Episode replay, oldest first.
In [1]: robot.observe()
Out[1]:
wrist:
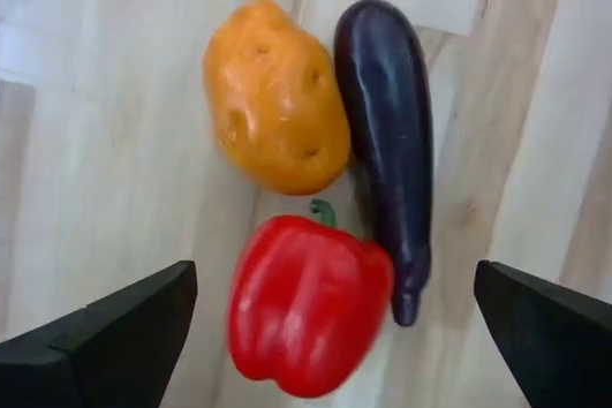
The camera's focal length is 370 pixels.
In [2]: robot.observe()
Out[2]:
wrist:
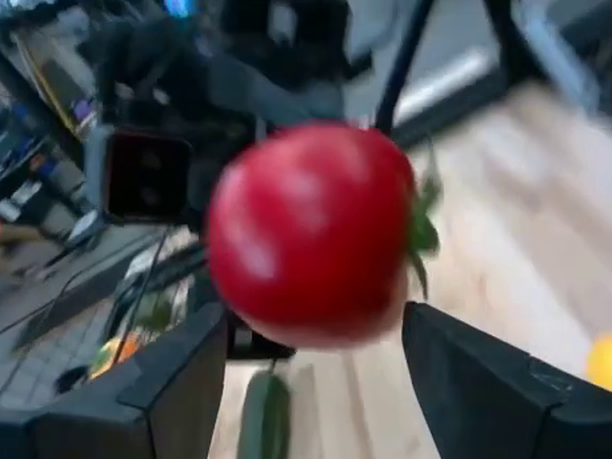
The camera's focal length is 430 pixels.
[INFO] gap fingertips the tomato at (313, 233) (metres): 0.022
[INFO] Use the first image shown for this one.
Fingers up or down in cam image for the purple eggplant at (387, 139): up
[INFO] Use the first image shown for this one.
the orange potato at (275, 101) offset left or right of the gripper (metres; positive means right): -0.023
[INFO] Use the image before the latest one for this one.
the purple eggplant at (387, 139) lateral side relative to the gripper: right
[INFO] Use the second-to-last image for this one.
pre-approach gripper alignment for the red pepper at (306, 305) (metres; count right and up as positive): [-0.009, -0.029]
